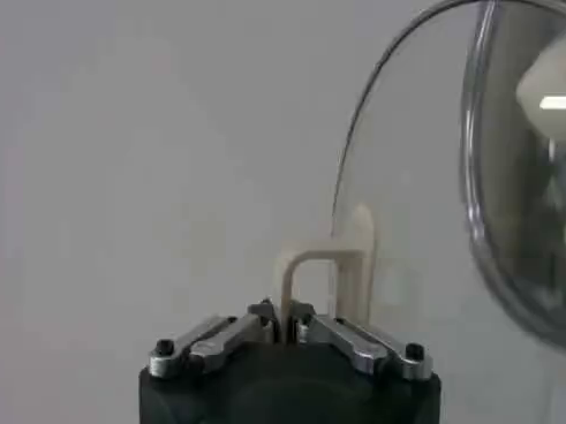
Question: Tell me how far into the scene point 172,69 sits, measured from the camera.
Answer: 532 mm.

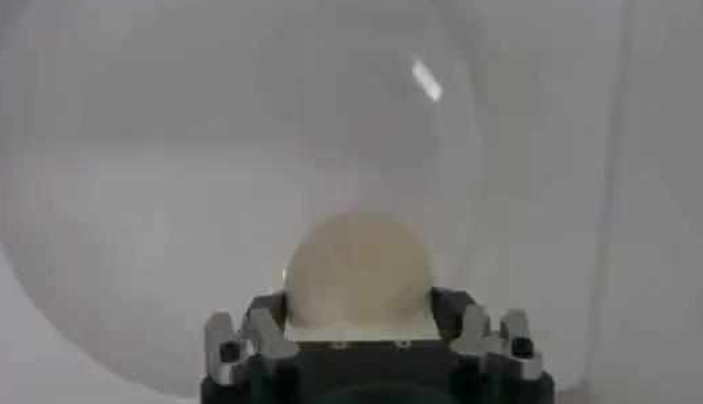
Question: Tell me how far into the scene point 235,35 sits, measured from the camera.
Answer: 278 mm.

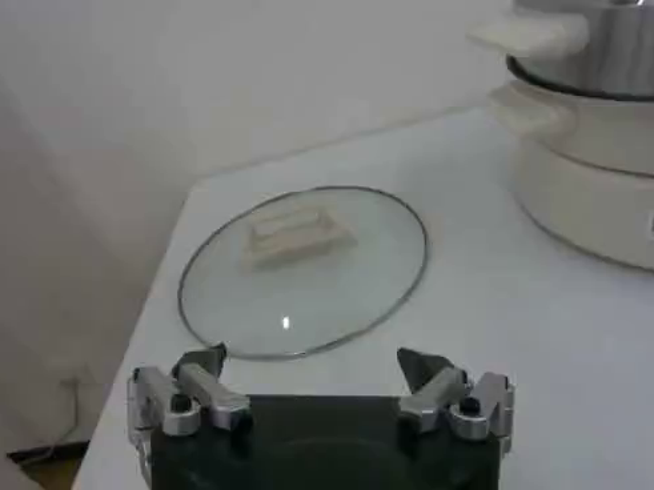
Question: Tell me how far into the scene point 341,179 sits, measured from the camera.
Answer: 622 mm.

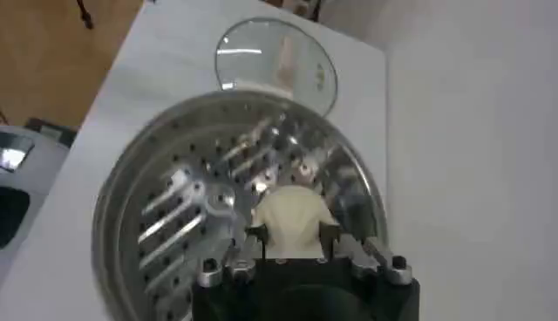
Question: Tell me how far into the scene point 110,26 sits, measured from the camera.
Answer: 1362 mm.

